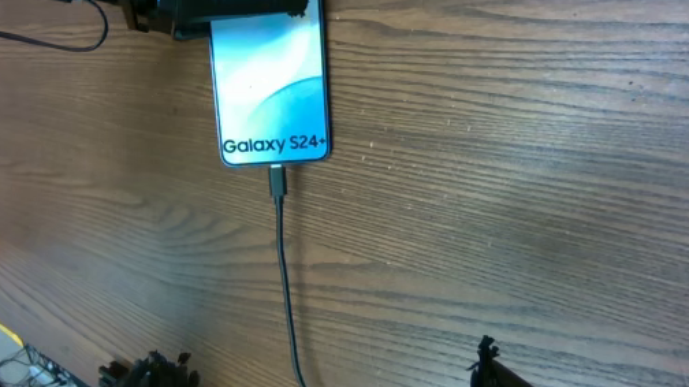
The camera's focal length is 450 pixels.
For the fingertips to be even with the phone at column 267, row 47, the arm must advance 0.253 meters.
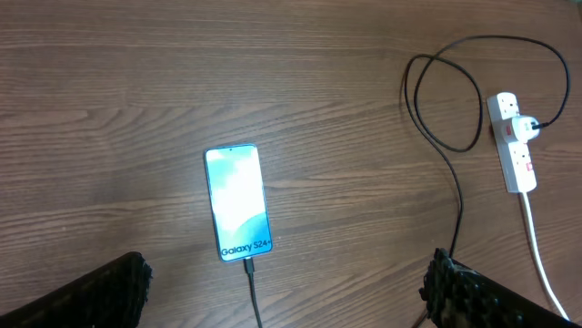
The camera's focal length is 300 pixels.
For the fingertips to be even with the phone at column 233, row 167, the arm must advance 0.307 meters.
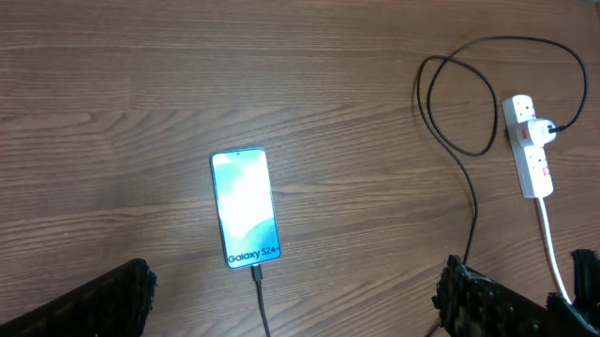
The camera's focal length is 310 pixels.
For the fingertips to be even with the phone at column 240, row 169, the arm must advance 0.309 meters.
